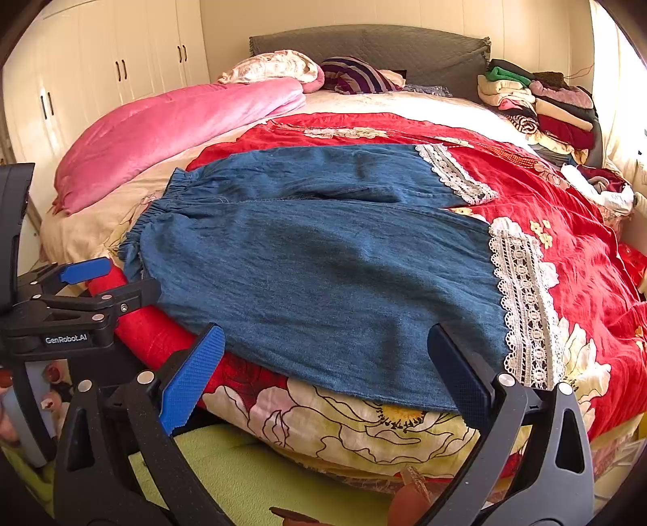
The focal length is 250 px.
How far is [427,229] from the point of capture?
0.810ft

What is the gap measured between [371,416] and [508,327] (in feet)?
0.443

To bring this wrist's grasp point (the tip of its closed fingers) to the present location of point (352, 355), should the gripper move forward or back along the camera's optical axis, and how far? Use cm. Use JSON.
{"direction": "forward", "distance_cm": 4.2}

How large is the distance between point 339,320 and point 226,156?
42.6 cm

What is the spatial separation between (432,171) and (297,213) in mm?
263

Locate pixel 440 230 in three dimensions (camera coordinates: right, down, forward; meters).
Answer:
(0.126, -0.030, 0.246)

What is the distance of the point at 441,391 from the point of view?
145mm

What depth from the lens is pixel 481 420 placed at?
2.20 inches

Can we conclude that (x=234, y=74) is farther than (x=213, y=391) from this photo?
Yes

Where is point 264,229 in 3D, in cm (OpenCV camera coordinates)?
(-6.4, -3.1, 26.3)

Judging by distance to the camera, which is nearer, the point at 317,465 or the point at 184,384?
the point at 184,384

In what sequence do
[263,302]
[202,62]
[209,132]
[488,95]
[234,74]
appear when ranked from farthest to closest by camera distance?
[202,62], [488,95], [234,74], [209,132], [263,302]

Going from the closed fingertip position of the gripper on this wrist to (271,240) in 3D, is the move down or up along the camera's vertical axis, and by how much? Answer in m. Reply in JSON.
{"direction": "up", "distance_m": 0.054}

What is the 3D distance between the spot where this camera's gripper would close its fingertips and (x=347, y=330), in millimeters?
58

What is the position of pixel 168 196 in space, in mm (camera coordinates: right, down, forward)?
(-247, -99, 334)

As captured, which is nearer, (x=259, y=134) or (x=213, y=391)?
(x=213, y=391)

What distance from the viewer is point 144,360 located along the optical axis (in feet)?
0.613

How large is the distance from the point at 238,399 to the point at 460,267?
0.233 m

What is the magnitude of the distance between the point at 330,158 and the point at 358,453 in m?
0.402

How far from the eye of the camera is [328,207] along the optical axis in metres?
0.284

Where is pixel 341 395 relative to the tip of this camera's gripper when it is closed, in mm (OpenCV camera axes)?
(12, 63, 32)

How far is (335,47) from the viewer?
61.77 inches

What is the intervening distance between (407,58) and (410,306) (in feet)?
7.100

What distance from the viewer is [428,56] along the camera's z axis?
53.80 inches

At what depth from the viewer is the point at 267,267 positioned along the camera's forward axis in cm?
23.7

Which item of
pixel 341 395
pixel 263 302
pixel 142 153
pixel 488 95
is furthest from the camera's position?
pixel 488 95

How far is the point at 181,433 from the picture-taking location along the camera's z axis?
15.6 cm
